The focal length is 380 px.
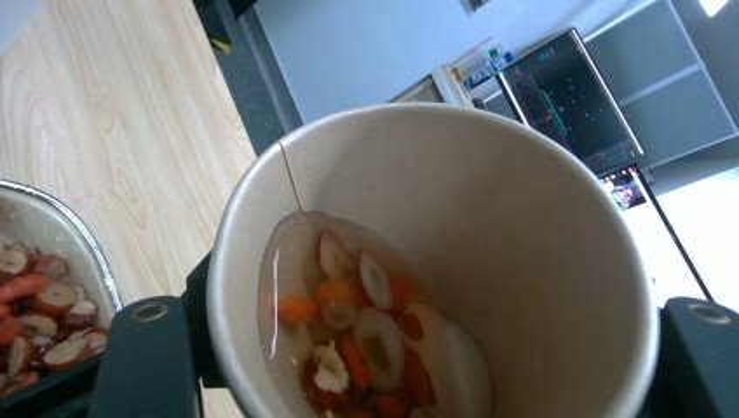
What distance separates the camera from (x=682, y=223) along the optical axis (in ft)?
6.874

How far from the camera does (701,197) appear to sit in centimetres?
204.8

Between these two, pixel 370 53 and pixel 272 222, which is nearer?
pixel 272 222

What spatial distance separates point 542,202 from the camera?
88 mm

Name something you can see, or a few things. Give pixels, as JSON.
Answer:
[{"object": "paper cup", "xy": [454, 262]}]

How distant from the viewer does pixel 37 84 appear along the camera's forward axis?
322 mm

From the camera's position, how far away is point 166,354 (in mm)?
57

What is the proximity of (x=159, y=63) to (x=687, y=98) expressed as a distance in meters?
2.128

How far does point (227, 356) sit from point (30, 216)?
0.589ft

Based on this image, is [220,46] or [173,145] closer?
[173,145]

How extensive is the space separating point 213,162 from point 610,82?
78.32 inches

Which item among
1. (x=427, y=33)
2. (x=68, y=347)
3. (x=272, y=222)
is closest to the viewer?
(x=272, y=222)

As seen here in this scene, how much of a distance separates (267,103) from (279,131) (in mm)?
138

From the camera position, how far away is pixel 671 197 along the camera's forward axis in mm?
2102

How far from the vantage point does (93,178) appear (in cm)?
32.6

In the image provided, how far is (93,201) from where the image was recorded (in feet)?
1.043

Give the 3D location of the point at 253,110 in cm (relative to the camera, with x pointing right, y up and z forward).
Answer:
(-47.8, 40.9, 157.2)

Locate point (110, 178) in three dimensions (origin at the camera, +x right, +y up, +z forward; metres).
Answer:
(-0.233, 0.027, 0.339)
